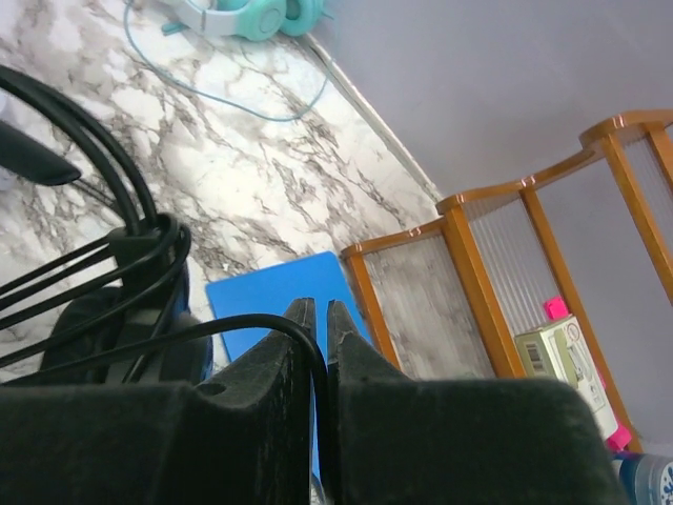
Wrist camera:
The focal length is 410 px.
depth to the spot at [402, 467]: 30 millimeters
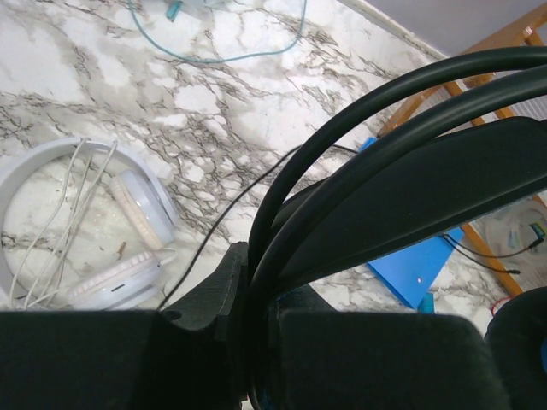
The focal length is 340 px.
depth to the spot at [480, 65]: 90 millimeters
